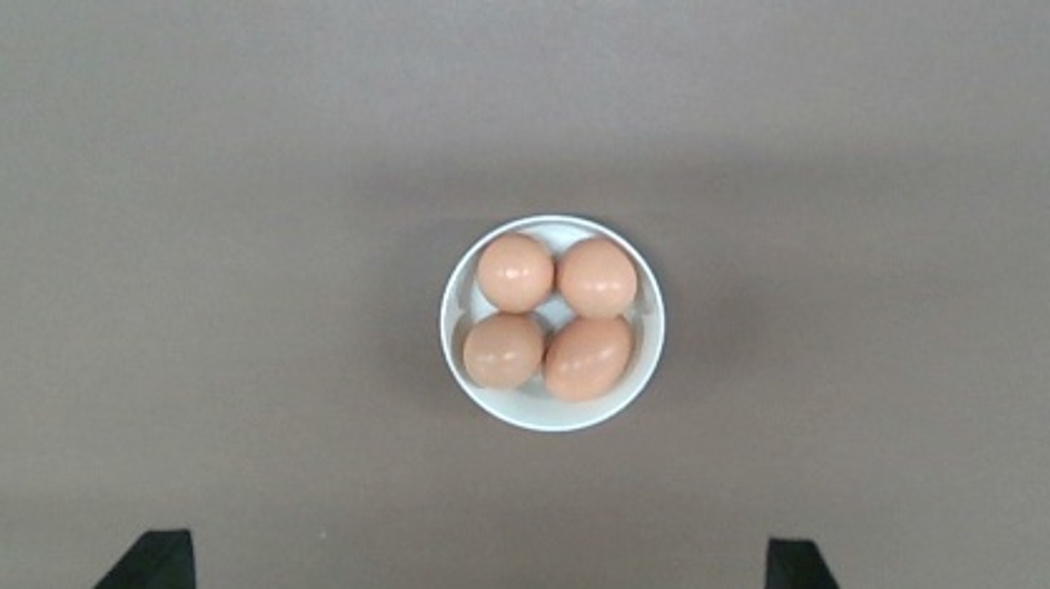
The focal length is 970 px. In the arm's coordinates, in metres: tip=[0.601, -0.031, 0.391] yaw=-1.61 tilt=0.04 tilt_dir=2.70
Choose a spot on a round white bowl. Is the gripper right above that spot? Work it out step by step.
Round white bowl: at (552, 322)
Spot straight below the gripper: (534, 218)
Offset right in the picture ≈ 0.008 m
Offset up in the picture ≈ -0.059 m
Picture right, in the arm's axes = (cos(yaw), sin(yaw)) = (cos(-1.61), sin(-1.61)) = (-0.039, -0.999)
Picture up, in the arm's axes = (-sin(yaw), cos(yaw)) = (0.999, -0.039)
Move = offset right × picture right + offset up × picture up = 0.008 × (-0.039, -0.999) + (-0.059) × (0.999, -0.039) = (-0.059, -0.006) m
Goal = tip + move = (0.601, -0.031) + (-0.059, -0.006) = (0.542, -0.037) m
Length of the move = √((-0.059)² + (-0.006)²) = 0.059 m
Lined up (within 0.02 m)? 0.059 ≥ 0.02, so no
